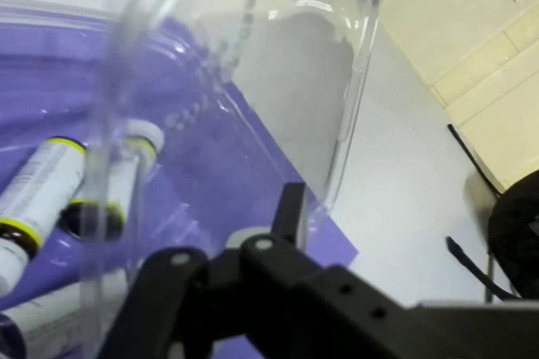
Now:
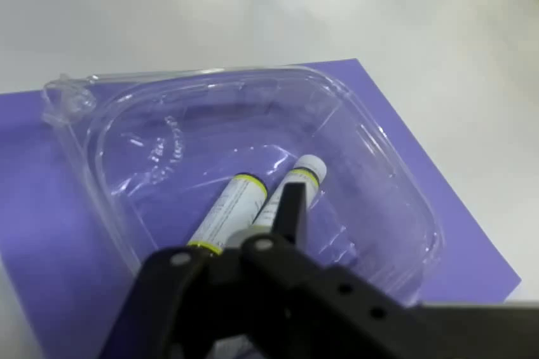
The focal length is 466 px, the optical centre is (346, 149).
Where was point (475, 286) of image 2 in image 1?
[319, 260]
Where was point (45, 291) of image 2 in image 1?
out of view
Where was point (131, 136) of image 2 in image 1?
out of view
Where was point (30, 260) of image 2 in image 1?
out of view
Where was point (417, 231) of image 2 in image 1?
[263, 208]
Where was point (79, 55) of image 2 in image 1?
out of view
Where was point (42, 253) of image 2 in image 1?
out of view
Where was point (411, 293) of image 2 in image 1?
hidden
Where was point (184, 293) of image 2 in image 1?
on the gripper
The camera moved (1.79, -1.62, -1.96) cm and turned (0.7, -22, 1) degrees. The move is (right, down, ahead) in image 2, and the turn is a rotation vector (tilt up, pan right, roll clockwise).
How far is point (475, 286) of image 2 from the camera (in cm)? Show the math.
Same point in image 1: (319, 260)
Lens distortion: small
Without the rotation = (319, 260) rotated by (-0.7, 22, -1) degrees = (506, 271)
Parallax in x = 506 − 475 = 31 px
Pixels from centre = 506 − 346 = 160 px
Depth = (focal length × move right − pixels from centre × move ahead) / parallax = (466 × 1.79 − 160 × (-1.96)) / 31 = (834.14 − (-313.6)) / 31 = 1147.74 / 31 = 37.0 cm
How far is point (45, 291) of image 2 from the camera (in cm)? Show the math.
Same point in image 1: out of view, so can't triangulate
Depth ≈ 20.4 cm
